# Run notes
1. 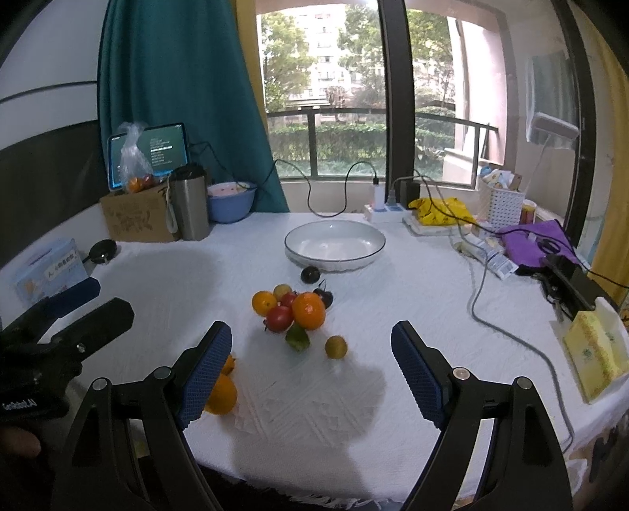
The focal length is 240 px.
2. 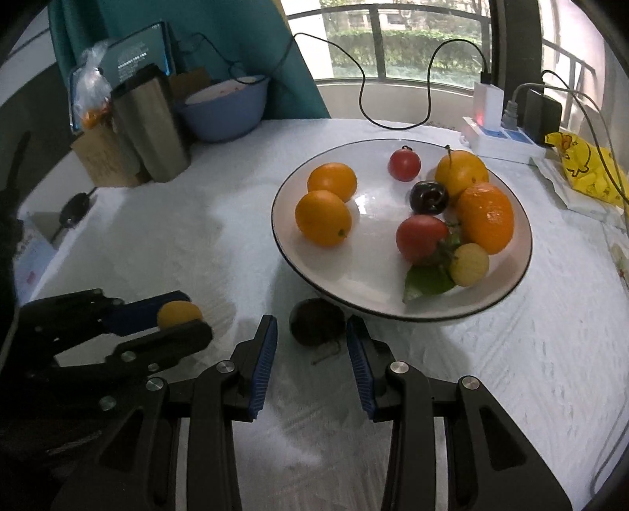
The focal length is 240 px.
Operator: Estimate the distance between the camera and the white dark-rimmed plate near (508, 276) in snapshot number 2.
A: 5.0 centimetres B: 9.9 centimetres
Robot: B
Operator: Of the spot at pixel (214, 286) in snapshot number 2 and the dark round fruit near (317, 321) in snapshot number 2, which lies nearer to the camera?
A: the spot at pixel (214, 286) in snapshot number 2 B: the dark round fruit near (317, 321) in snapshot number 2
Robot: B
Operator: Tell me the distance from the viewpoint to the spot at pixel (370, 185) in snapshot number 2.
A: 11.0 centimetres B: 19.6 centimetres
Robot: B
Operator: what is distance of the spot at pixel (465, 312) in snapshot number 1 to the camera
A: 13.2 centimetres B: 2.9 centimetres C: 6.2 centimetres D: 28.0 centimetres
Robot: D
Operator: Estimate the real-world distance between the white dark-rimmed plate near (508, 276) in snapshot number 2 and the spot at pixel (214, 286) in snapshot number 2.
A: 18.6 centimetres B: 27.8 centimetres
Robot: A
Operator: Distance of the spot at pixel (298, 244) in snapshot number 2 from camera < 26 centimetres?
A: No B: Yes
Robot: B
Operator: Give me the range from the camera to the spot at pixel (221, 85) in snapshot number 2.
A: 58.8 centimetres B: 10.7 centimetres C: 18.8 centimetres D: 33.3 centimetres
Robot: D
